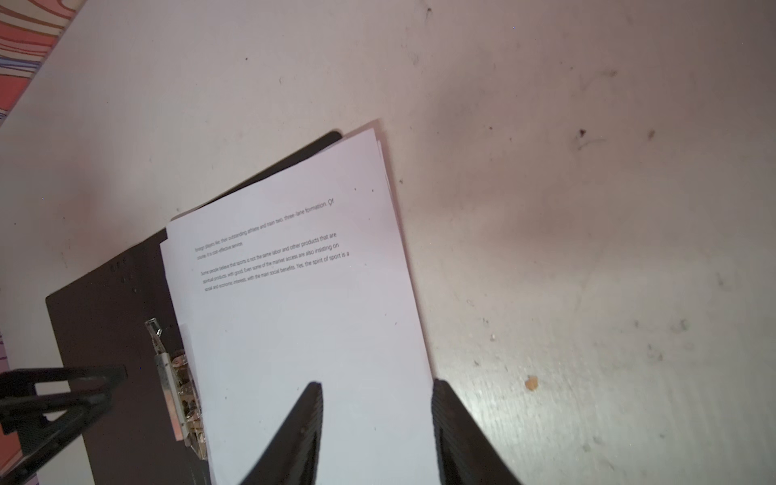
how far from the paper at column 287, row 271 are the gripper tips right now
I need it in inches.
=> 4.8
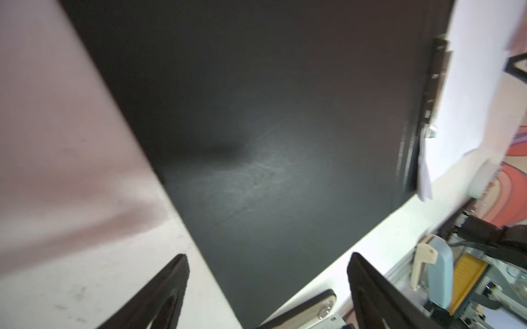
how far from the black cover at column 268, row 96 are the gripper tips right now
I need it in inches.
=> 3.5
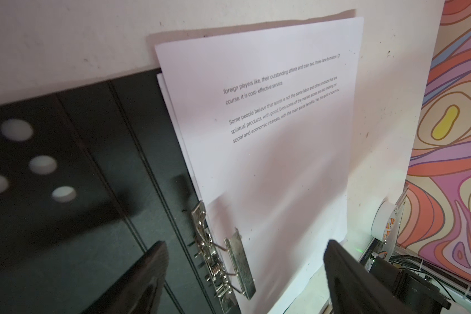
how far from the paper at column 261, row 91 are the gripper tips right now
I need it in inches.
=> 4.0
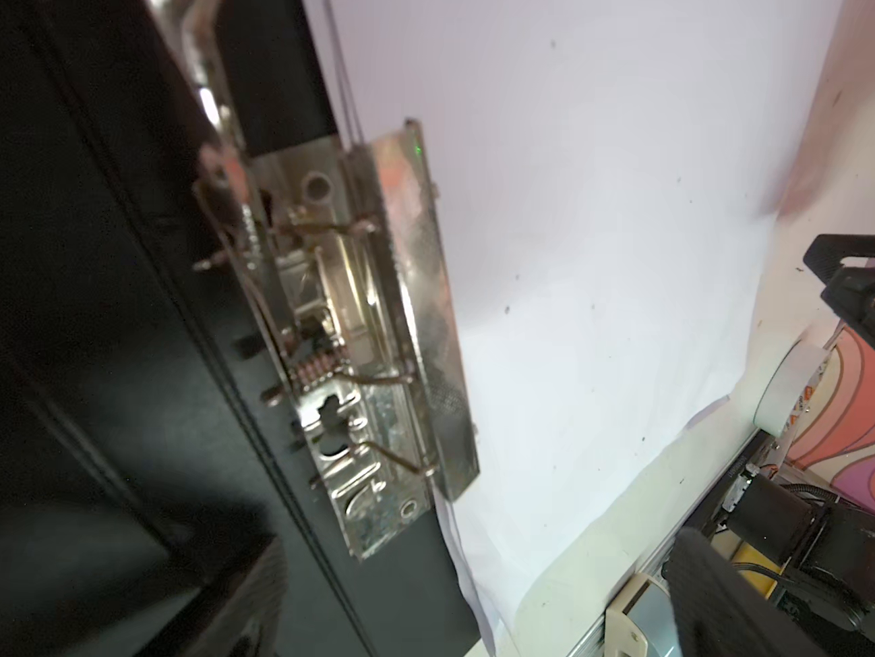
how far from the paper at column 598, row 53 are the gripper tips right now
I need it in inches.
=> 4.3
